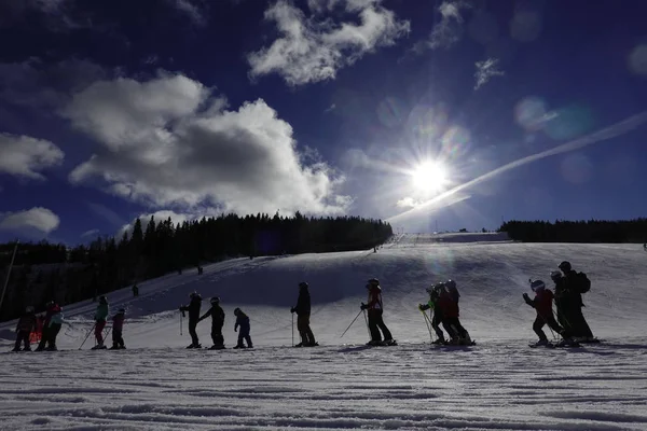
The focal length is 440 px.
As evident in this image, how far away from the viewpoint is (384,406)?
3.28 metres

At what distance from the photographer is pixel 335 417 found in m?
2.94

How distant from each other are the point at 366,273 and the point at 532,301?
2599 cm

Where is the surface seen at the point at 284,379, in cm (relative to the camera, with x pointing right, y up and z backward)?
(-44, -184, -496)

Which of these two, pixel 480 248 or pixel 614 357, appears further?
pixel 480 248

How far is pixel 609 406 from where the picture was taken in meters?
3.08

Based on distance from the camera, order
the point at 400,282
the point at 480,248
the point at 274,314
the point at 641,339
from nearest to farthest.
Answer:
the point at 641,339 → the point at 274,314 → the point at 400,282 → the point at 480,248

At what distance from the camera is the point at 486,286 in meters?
29.8

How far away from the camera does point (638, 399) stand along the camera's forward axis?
3377 mm

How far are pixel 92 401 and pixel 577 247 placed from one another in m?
45.1

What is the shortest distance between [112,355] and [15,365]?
254 centimetres

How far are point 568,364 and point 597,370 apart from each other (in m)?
0.75

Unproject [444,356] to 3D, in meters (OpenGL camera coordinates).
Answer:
(2.18, -2.53, -7.99)

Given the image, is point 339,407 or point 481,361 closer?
point 339,407

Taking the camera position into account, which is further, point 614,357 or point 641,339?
point 641,339

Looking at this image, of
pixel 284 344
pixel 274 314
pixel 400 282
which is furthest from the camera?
pixel 400 282

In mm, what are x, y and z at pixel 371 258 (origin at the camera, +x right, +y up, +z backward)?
(4455, -3954, -41188)

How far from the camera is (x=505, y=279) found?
31.0m

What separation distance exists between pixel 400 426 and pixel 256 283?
33721 millimetres

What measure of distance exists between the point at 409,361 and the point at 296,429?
4890mm

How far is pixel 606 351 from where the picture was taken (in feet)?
25.1

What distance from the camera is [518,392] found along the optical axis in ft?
12.5

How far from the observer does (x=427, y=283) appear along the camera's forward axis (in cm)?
3183
